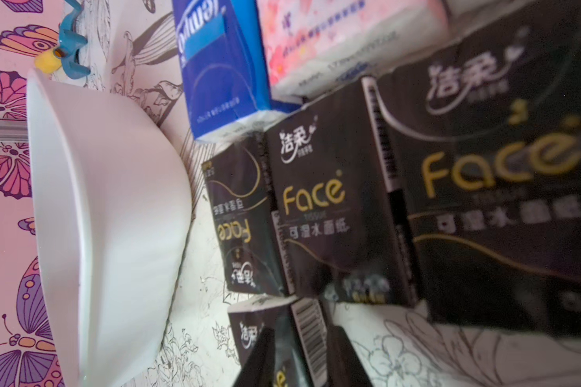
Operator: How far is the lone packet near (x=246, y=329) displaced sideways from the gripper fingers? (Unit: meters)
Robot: left 0.024
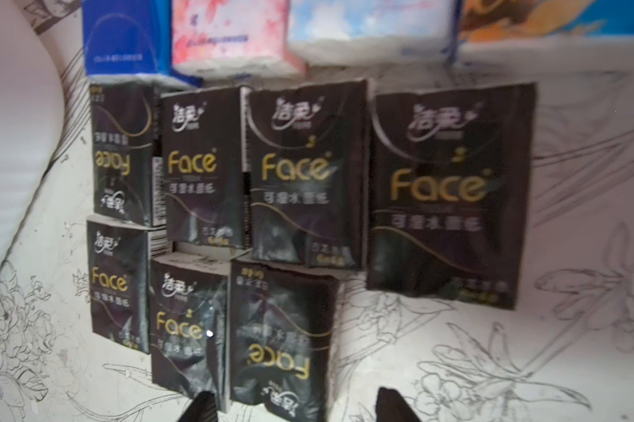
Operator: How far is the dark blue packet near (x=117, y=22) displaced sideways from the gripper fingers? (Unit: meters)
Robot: left 0.078
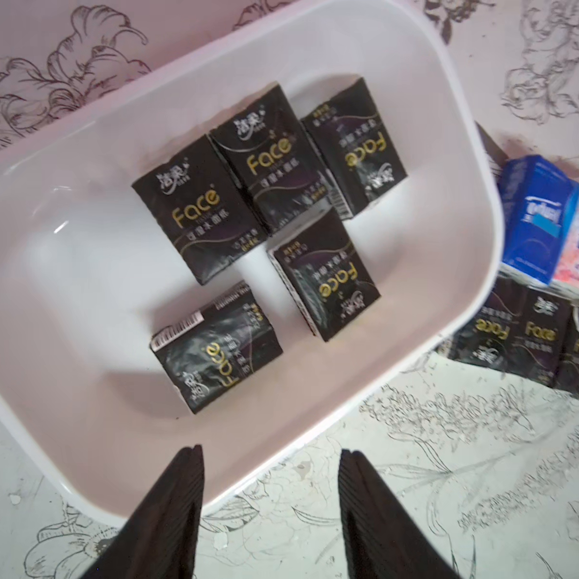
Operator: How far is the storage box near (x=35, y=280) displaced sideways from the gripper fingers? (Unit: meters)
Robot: left 0.131
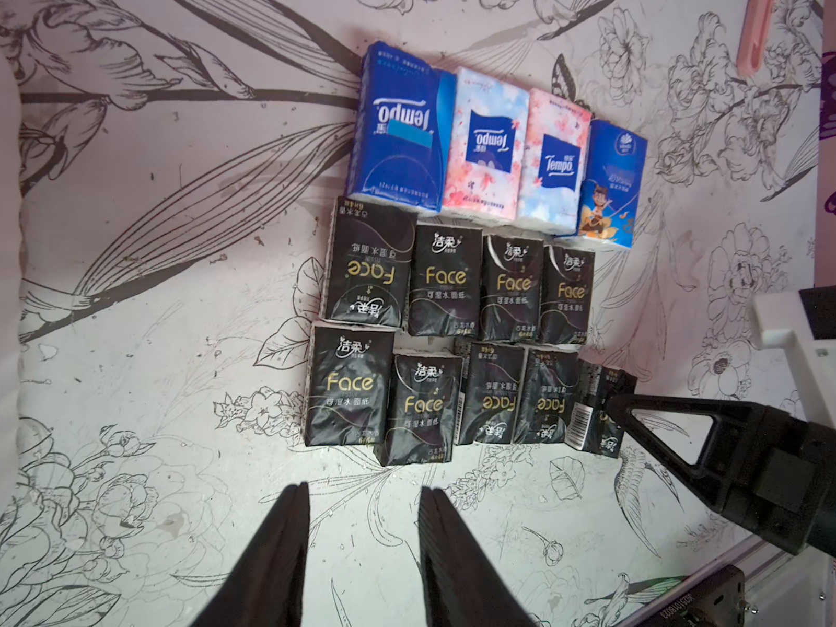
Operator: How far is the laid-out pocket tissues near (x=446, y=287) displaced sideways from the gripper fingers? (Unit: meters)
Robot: right 0.047
